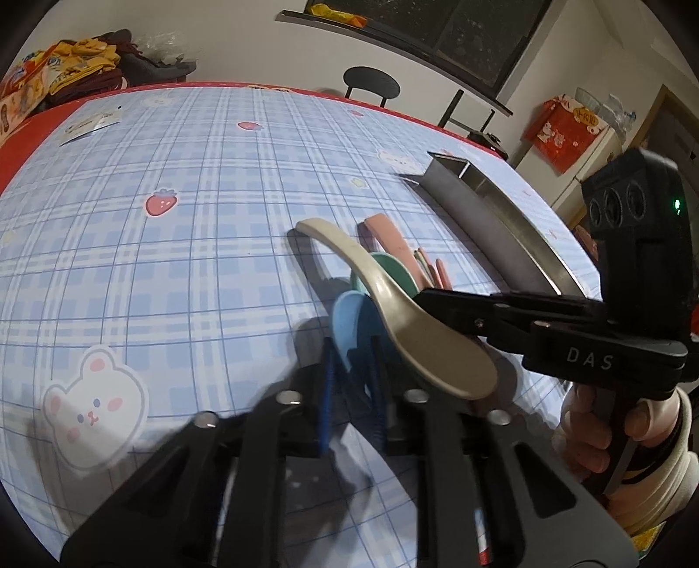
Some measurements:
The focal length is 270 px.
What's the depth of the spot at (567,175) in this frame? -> 50.6 in
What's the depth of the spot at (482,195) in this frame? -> 12.4 in
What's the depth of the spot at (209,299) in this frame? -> 5.0 in
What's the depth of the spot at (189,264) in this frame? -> 5.2 in
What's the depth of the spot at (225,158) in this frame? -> 8.0 in
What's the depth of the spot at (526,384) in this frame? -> 6.6 in
